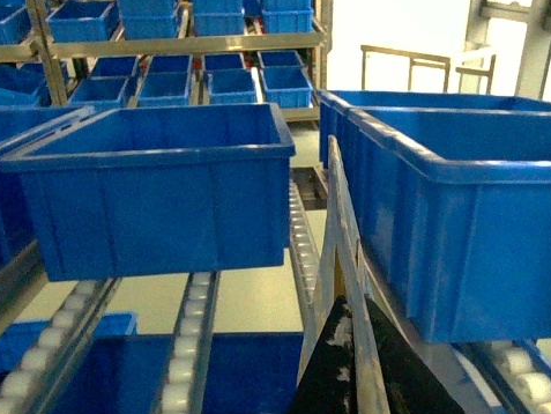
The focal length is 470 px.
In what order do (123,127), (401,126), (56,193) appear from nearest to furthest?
(56,193) < (401,126) < (123,127)

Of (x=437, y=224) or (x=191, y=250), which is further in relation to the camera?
(x=191, y=250)

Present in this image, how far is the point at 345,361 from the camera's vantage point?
7.5 cm

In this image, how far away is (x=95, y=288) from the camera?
1.992 feet

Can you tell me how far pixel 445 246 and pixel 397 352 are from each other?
312 mm

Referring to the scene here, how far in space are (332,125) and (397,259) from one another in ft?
1.108

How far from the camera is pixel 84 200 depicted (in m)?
0.563

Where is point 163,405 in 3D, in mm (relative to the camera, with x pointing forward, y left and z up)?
(400, 94, -168)

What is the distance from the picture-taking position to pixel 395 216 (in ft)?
1.432

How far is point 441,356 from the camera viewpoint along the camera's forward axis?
39.3 centimetres

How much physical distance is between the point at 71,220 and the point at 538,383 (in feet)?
1.720

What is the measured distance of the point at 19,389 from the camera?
1.415ft

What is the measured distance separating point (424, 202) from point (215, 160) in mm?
273

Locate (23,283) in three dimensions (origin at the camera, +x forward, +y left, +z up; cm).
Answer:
(59.4, 30.9, -9.5)

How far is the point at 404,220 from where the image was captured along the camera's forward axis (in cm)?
41.6

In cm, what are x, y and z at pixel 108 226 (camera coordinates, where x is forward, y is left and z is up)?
(57.8, 20.1, -2.3)

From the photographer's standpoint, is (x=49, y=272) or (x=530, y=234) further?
(x=49, y=272)

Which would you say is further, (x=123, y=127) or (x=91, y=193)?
(x=123, y=127)

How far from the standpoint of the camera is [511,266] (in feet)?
1.228

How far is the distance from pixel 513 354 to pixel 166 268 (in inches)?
16.40

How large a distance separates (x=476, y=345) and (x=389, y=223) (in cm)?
14.4

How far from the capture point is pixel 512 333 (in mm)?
400

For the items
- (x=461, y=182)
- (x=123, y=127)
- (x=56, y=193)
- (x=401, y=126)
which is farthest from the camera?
(x=123, y=127)
